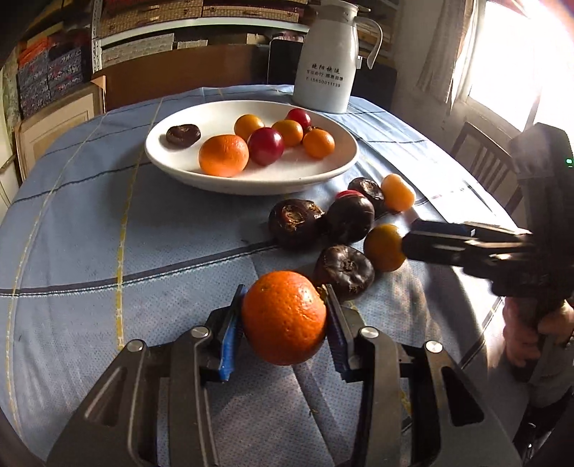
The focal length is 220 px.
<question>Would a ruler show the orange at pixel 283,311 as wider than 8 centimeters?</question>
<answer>nope</answer>
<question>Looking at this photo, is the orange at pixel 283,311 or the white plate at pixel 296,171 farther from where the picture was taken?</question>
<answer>the white plate</answer>
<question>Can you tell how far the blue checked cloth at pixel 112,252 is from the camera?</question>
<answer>14.2 centimeters</answer>
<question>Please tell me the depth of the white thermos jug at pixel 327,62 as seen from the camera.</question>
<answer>35.9 centimeters</answer>
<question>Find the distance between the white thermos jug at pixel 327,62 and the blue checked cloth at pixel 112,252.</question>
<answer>50.3 centimeters</answer>
